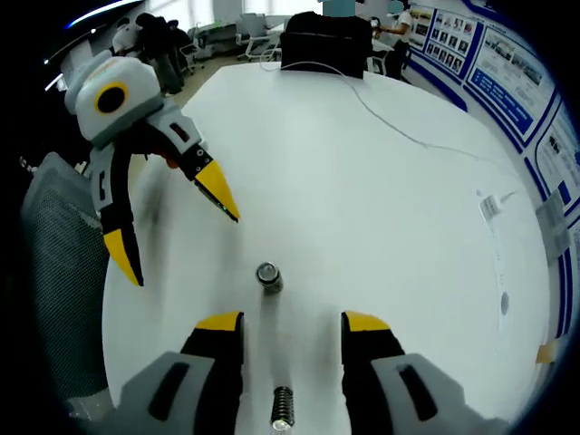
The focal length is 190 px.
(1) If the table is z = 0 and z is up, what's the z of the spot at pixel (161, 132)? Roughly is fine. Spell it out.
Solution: nine centimetres
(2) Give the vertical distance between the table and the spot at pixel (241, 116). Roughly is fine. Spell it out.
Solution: zero centimetres
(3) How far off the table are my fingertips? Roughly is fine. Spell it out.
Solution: three centimetres
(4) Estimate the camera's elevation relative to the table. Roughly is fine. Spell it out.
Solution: seventeen centimetres
